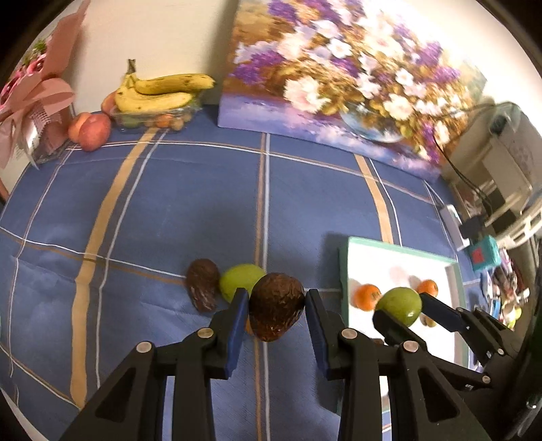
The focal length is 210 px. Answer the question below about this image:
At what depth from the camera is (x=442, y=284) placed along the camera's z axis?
30.1cm

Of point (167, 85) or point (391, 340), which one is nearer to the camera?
point (391, 340)

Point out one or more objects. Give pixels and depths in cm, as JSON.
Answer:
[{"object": "dark brown avocado", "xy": [276, 307], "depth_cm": 11.0}, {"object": "tray", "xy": [390, 246], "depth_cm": 27.5}, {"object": "blue plaid counter", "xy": [169, 210], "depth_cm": 25.0}, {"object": "green fruit", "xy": [241, 282], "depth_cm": 19.9}, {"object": "flower painting", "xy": [339, 74], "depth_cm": 27.6}]

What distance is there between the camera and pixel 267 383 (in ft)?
0.60

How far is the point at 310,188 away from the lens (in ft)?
1.05

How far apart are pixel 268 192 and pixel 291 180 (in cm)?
4.9

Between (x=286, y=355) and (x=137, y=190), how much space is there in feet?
0.97

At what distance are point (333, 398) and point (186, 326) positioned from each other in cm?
19.0

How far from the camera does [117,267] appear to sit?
19.9cm

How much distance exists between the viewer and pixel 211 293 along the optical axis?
19.9 cm

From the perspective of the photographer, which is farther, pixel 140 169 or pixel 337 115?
pixel 337 115

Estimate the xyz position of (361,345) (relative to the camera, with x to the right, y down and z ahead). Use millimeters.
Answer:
(32, 39, 65)

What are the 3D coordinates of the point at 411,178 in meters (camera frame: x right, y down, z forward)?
(0.353, -0.155, 0.436)

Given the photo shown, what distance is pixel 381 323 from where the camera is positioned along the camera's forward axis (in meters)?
0.13

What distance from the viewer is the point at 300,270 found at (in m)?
0.25

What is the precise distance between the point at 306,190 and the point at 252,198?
0.291ft

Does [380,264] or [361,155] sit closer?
[380,264]

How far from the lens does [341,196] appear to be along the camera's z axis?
32.8 centimetres
